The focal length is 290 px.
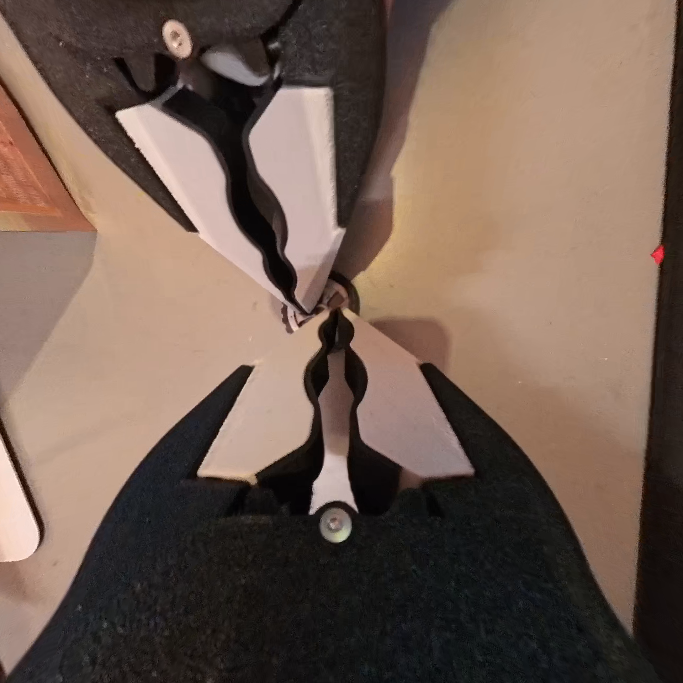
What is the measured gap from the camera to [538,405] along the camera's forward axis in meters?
0.167

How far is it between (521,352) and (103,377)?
0.260 meters

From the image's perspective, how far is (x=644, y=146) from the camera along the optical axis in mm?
138

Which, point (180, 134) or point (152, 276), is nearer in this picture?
point (180, 134)

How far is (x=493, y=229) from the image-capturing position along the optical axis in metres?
0.152

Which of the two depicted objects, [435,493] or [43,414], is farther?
[43,414]

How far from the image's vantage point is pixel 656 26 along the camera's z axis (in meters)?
0.129

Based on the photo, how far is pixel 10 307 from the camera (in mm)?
184

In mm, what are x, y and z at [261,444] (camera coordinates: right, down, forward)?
(-19, 25, 70)

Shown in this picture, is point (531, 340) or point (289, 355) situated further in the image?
point (531, 340)

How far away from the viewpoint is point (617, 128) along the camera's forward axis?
0.138 meters

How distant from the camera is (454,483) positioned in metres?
0.062

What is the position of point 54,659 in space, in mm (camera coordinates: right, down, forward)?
(-40, 45, 40)

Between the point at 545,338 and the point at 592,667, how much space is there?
153mm

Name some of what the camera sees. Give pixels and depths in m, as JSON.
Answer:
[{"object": "small toy wheel", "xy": [342, 295], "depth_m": 0.164}]

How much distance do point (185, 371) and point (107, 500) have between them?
12.0cm

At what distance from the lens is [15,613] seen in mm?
236

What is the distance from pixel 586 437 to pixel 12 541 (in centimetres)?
40.5
